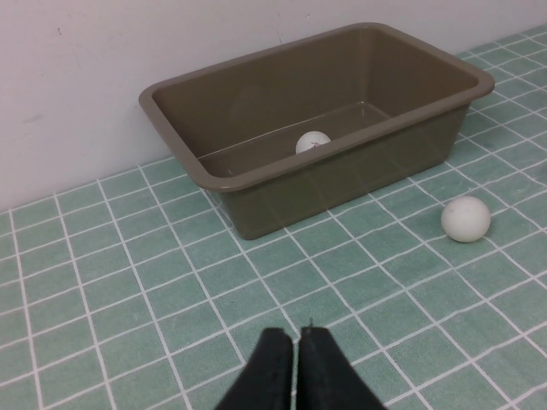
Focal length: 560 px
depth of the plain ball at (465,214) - 47.7 centimetres
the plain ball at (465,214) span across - 4.0 centimetres
